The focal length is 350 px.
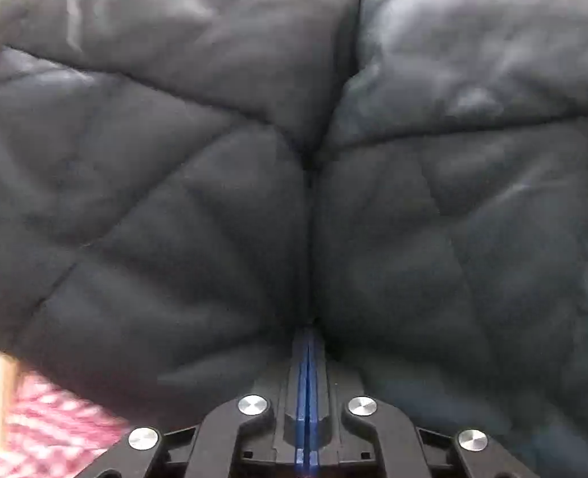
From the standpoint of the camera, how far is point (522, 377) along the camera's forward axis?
7.6 cm

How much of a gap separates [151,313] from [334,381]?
0.06 meters

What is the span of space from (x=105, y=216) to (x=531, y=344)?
0.421 feet

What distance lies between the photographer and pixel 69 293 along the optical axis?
0.10 meters

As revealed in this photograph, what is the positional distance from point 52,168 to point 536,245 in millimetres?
145

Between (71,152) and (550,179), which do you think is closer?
(550,179)

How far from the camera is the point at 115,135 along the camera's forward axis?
0.329 feet

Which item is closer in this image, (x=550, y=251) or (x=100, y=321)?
(x=550, y=251)

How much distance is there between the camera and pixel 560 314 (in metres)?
0.07

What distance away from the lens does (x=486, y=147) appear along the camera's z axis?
0.08 meters

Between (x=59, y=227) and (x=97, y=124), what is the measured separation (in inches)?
1.41

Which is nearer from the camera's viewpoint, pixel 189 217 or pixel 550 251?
pixel 550 251

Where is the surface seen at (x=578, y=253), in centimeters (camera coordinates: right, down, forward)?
(6.9, 0.3, 6.6)

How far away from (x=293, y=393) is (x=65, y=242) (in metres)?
0.08

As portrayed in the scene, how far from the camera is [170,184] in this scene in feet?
0.34

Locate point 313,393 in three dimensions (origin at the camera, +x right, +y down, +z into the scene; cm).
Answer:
(0.4, 3.7, 7.8)

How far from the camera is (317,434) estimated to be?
0.215 ft

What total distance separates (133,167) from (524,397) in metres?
0.13

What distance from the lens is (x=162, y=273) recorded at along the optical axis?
0.335ft

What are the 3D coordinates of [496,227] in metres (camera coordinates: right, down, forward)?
(0.051, -0.003, 0.079)

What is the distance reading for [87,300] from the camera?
0.10m
